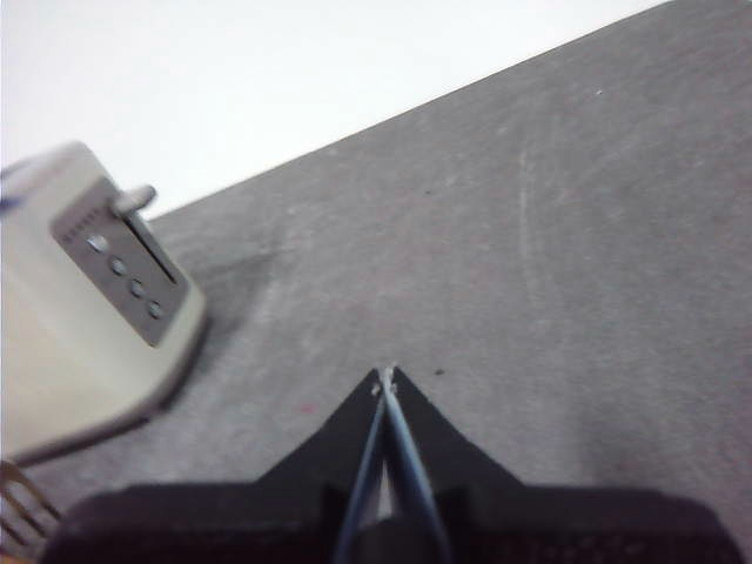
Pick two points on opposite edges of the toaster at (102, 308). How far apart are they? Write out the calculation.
Physical size ≈ 19.4 cm
Edges: (101, 164), (104, 431)
Apparent size = √((104 − 101)² + (431 − 164)²) = 267 px
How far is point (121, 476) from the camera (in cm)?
35.7
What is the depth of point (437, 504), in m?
0.072
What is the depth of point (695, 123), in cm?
40.6
